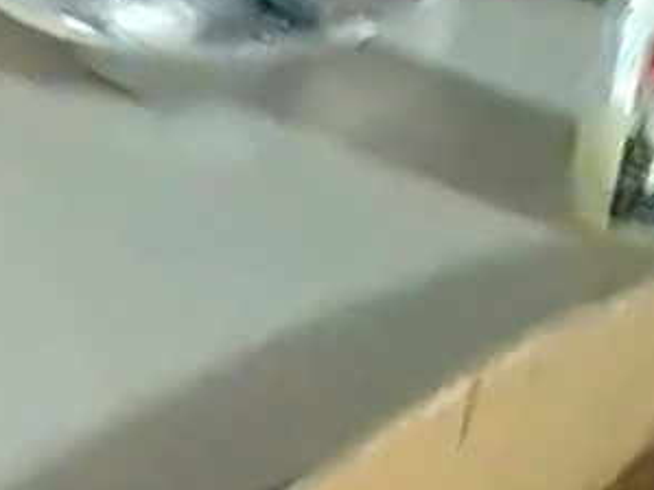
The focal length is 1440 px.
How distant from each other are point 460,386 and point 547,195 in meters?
0.168

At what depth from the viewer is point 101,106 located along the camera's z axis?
647mm

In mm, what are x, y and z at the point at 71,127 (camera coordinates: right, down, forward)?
(-113, -52, 639)

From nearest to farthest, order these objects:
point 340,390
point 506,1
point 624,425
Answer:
1. point 340,390
2. point 624,425
3. point 506,1

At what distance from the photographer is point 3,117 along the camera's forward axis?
637 millimetres

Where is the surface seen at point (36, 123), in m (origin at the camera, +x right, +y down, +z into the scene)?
(-0.128, -0.053, 0.638)

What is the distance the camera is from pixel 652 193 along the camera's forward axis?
587 mm

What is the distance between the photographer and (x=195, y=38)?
0.630 metres

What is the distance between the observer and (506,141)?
67.2 cm

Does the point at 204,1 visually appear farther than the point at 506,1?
No

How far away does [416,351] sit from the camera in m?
0.572

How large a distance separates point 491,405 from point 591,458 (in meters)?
0.117

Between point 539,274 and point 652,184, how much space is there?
6.2 centimetres

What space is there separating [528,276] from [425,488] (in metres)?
0.092

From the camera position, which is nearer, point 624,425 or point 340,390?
point 340,390

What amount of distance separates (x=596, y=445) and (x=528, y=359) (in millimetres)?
117

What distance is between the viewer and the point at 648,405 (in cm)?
63.0

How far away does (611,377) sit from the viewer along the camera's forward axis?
58.3cm

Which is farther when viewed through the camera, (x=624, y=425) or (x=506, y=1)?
(x=506, y=1)

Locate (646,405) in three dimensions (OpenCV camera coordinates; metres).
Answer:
(0.140, 0.070, 0.627)

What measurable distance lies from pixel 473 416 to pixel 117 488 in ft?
0.478

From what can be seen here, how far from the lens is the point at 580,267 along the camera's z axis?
559 mm

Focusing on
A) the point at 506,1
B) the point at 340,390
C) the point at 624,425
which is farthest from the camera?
the point at 506,1
